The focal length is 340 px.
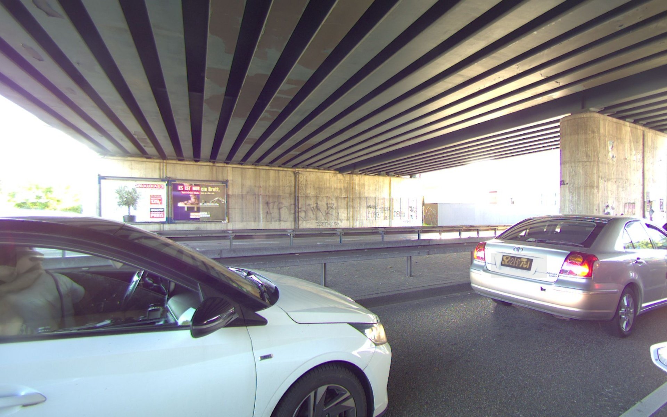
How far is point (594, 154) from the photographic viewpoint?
1221 cm

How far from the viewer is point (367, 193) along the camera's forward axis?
3122 cm

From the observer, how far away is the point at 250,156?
24.2 metres

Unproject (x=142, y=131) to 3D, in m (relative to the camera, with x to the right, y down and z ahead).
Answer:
(-10.56, -4.16, 18.70)

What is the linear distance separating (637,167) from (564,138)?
14.9 ft

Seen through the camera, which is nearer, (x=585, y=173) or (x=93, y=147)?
(x=585, y=173)

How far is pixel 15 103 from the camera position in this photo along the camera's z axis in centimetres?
1218

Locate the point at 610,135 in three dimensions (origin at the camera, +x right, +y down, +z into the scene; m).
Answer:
(10.30, -2.74, 12.83)

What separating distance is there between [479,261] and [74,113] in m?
15.6

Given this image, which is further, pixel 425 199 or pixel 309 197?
pixel 425 199

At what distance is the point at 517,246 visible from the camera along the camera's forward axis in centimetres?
444

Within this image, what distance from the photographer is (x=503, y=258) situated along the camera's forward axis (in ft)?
14.9

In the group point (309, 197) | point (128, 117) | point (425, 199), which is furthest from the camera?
point (425, 199)

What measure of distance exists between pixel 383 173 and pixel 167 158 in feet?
59.7

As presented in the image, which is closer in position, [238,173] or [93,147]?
[93,147]

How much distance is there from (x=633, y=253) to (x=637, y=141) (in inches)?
531

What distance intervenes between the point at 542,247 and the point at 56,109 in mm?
16173

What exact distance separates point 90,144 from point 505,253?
22.6 m

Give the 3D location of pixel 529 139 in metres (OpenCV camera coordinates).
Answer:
(10.79, -3.82, 19.05)

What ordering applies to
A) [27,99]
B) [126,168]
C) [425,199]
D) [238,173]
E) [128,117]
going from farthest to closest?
[425,199], [238,173], [126,168], [128,117], [27,99]

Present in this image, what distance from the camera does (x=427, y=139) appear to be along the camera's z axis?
2120 centimetres

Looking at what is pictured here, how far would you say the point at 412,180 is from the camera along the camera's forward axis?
112ft

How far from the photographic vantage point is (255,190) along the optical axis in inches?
1021
